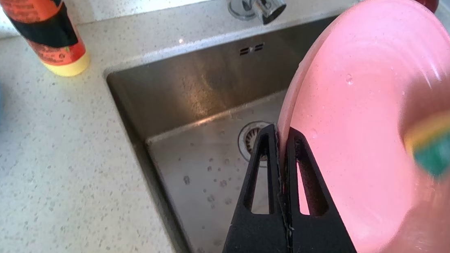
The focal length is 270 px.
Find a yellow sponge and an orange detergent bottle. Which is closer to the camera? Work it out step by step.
Yellow sponge: at (442, 147), depth ≈ 19.4 cm
Orange detergent bottle: at (45, 32), depth ≈ 29.0 cm
Compare the depths: 19.4 < 29.0
Closer to the camera: yellow sponge
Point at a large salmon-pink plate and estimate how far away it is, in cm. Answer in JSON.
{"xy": [381, 130], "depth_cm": 18.7}
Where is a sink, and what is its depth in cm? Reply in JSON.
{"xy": [185, 118], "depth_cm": 56.4}
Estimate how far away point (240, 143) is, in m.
0.599
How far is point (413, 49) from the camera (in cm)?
17.8
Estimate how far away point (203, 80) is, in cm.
49.5
